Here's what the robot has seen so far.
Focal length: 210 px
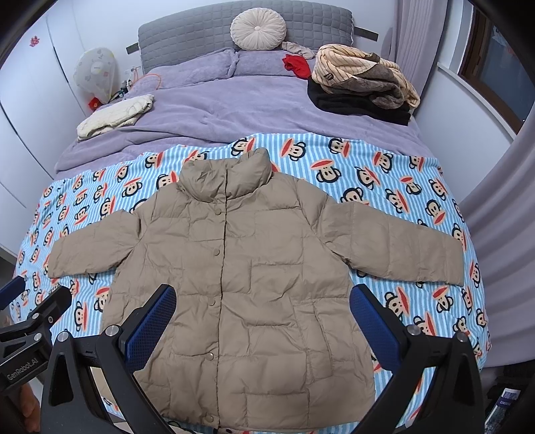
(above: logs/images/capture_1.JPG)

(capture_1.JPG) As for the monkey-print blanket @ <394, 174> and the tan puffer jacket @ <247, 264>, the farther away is the monkey-print blanket.
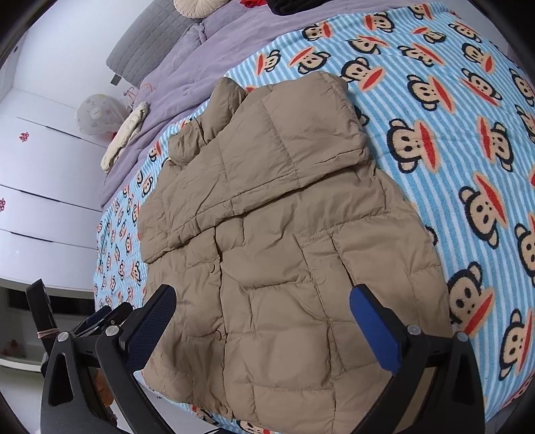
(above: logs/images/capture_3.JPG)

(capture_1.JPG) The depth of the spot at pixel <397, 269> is 371 mm.
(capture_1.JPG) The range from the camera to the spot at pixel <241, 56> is 996 mm.
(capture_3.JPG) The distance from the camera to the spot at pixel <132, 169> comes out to 778 mm.
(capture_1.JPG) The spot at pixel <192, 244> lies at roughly 429 mm from the camera.
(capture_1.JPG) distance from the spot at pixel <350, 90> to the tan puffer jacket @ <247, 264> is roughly 737 mm
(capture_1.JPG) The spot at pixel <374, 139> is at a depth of 587 mm.
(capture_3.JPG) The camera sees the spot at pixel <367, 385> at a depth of 136 mm.
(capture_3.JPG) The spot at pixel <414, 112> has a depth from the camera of 188 mm.
